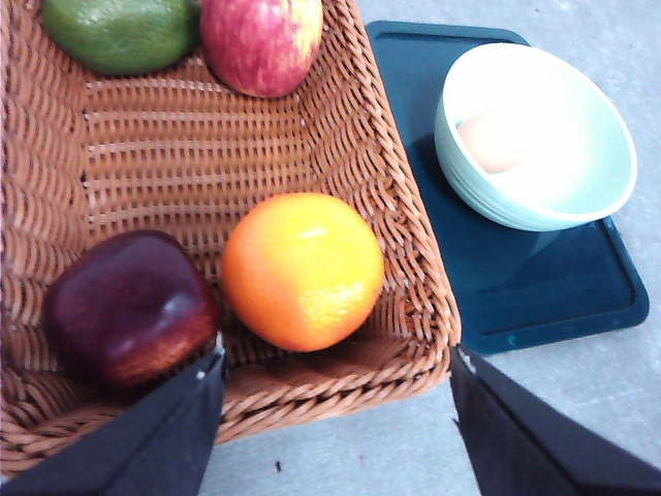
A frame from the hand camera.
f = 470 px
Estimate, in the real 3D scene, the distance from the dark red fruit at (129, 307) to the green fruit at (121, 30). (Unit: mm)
161 millimetres
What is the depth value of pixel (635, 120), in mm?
436 millimetres
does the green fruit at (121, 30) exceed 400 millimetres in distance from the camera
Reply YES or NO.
NO
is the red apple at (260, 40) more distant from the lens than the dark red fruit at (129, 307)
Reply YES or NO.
YES
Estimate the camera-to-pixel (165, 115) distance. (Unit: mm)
286 millimetres
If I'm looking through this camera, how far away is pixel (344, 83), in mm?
289 millimetres
